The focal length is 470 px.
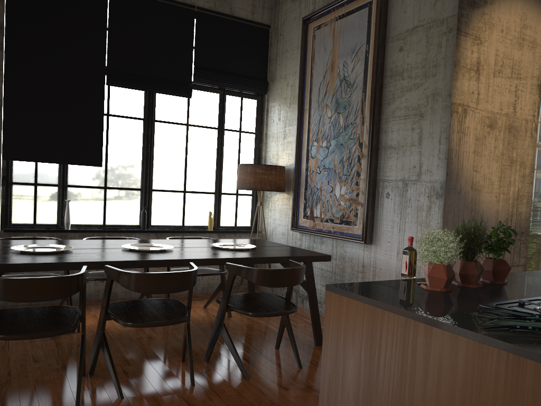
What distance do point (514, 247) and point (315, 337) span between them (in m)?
2.52

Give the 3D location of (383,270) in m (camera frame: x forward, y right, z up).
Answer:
(5.43, 1.31, -0.61)

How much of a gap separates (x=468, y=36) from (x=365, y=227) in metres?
2.28

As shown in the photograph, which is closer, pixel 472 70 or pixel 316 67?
pixel 472 70

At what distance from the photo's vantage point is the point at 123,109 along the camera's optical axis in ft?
22.2

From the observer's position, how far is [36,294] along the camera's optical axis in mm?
3210

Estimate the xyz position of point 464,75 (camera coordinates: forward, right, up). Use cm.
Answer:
(474, 196, 144)

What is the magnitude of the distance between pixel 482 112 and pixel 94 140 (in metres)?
4.94

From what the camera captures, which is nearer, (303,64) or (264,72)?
(303,64)

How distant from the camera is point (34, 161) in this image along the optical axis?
6.17 m

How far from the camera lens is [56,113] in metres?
6.25

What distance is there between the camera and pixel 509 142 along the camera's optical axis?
5.18 metres

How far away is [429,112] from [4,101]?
5.16 meters

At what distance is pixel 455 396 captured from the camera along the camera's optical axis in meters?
1.48

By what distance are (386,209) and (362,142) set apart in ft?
2.93

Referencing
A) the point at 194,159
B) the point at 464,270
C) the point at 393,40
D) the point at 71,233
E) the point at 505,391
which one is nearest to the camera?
the point at 505,391

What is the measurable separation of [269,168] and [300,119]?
33.3 inches

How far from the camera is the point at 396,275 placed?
17.3ft

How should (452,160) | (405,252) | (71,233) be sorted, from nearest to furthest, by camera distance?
(405,252) < (452,160) < (71,233)

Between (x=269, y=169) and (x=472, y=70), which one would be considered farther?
(x=269, y=169)

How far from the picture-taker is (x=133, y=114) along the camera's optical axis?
6839 millimetres

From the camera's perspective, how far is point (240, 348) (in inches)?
195

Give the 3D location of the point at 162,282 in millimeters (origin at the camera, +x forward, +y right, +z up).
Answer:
(3645, -837, -497)
